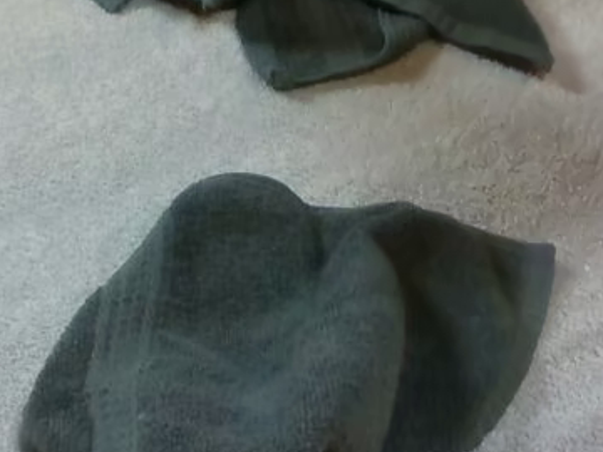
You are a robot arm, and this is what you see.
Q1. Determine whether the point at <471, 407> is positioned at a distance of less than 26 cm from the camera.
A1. no

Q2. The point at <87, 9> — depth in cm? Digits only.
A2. 61.8

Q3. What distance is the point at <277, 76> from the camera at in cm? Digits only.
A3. 57.8

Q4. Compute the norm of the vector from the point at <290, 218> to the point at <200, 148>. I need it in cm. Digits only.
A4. 8.7

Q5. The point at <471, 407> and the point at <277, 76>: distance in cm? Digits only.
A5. 23.1

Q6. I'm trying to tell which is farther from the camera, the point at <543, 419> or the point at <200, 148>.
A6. point at <200, 148>

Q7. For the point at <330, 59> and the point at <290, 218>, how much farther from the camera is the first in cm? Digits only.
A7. 10.8

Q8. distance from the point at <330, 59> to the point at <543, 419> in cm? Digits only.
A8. 25.1

